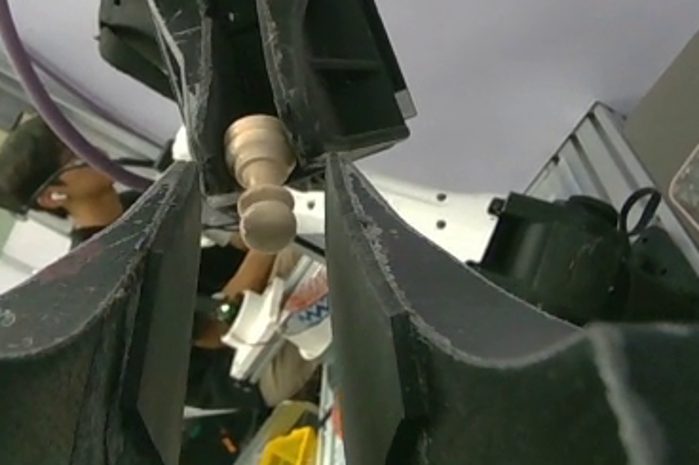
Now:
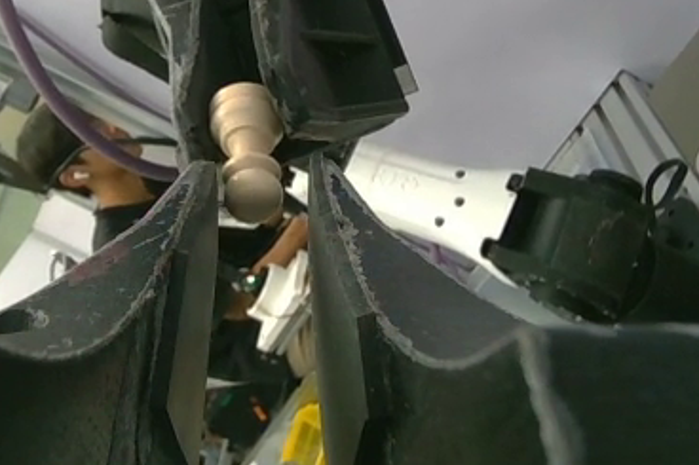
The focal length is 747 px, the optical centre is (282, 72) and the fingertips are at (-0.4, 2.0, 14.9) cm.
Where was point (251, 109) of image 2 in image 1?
[266, 141]
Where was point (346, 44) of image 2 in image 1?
[351, 71]
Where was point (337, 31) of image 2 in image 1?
[343, 59]
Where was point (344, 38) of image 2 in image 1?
[349, 66]
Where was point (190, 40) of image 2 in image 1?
[203, 69]
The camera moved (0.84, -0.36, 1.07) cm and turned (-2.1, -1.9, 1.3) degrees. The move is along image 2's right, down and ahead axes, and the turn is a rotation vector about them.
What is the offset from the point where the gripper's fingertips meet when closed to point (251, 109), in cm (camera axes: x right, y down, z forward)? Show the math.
In image 1: (266, 141)
Lens distortion: small
With the camera's turn undone = (266, 141) rotated by (2.1, 1.9, -1.3) degrees = (292, 114)
Parallax in x = 292 − 251 = 41 px
Pixels from centre = 292 − 282 = 10 px
Depth = (focal length × move right − pixels from centre × move ahead) ÷ parallax = (747 × 0.84 − 10 × 1.07) ÷ 41 = (627.48 − 10.7) ÷ 41 = 616.78 ÷ 41 = 15.0 cm
Right of the camera = (x − centre x) × depth ÷ focal length = (251 − 282) × 15.0 ÷ 747 = -0.6 cm
Down from the camera = (y − centre y) × depth ÷ focal length = (109 − 72) × 15.0 ÷ 747 = 0.7 cm
From the fingertips = (right, down, depth) − fingertips = (-0.6, 0.7, 15.0) − (-0.4, 2.0, 14.9) = (-0.2, -1.3, 0.1) cm
Is that point where the fingertips would close? maybe
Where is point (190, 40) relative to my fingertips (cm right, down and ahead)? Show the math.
In image 1: (203, 69)
Lens distortion: small
With the camera's turn undone = (203, 69) rotated by (2.1, 1.9, -1.3) degrees = (228, 43)
Parallax in x = 228 − 190 = 38 px
Pixels from centre = 228 − 282 = -54 px
Depth = (focal length × move right − pixels from centre × move ahead) ÷ parallax = (747 × 0.84 − (-54) × 1.07) ÷ 38 = (627.48 − (-57.78)) ÷ 38 = 685.26 ÷ 38 = 18.0 cm
Right of the camera = (x − centre x) × depth ÷ focal length = (190 − 282) × 18.0 ÷ 747 = -2.2 cm
Down from the camera = (y − centre y) × depth ÷ focal length = (40 − 72) × 18.0 ÷ 747 = -0.8 cm
From the fingertips = (right, down, depth) − fingertips = (-2.2, -0.8, 18.0) − (-0.4, 2.0, 14.9) = (-1.8, -2.8, 3.1) cm
Is that point where the fingertips would close? no
